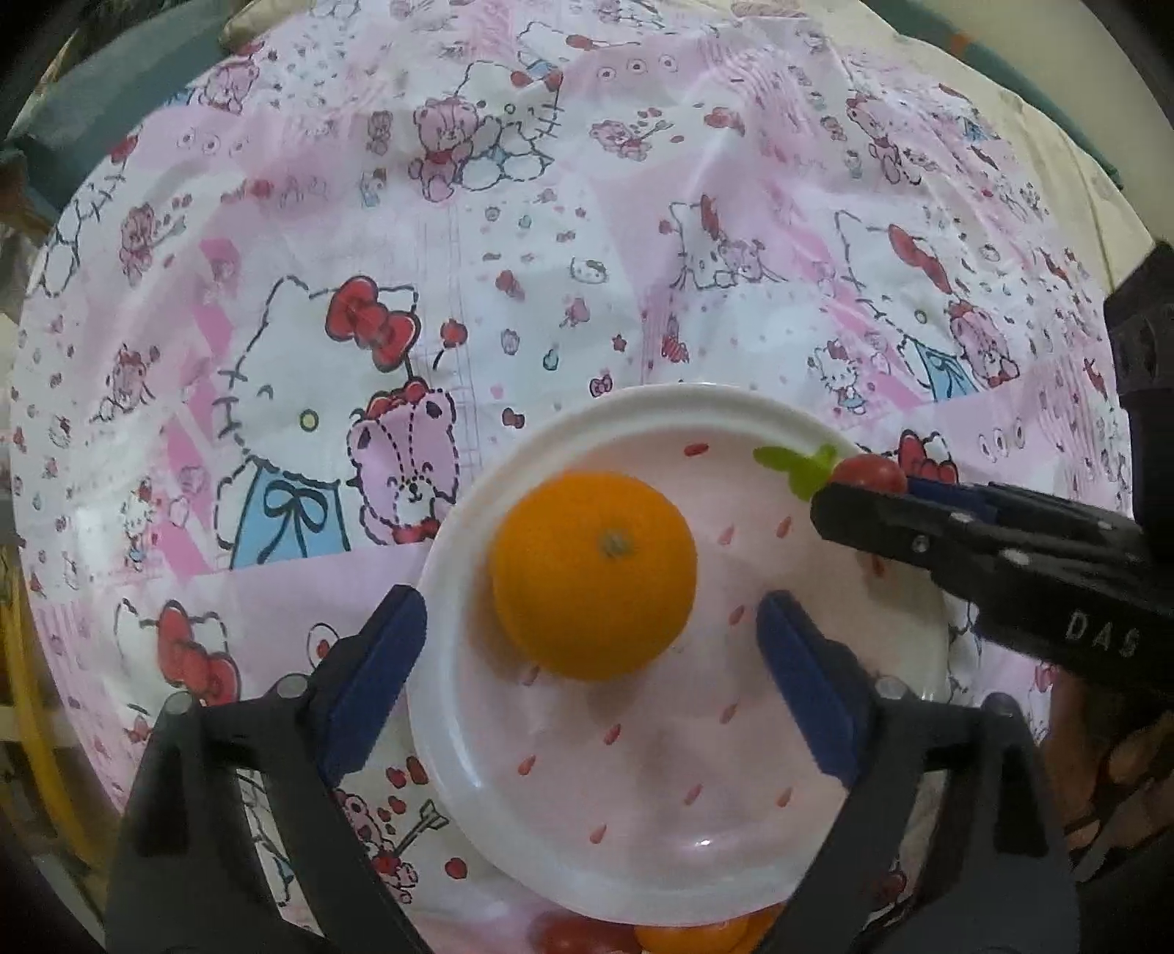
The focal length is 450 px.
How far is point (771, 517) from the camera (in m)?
0.170
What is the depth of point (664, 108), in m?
0.221
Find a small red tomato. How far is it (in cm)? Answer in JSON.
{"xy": [874, 472], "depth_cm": 12.4}
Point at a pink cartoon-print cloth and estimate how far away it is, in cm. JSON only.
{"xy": [405, 233], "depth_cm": 18.6}
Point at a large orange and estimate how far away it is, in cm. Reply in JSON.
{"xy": [593, 561], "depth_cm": 11.3}
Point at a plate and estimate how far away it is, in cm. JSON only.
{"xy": [666, 793], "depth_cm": 13.2}
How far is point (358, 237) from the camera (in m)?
0.182
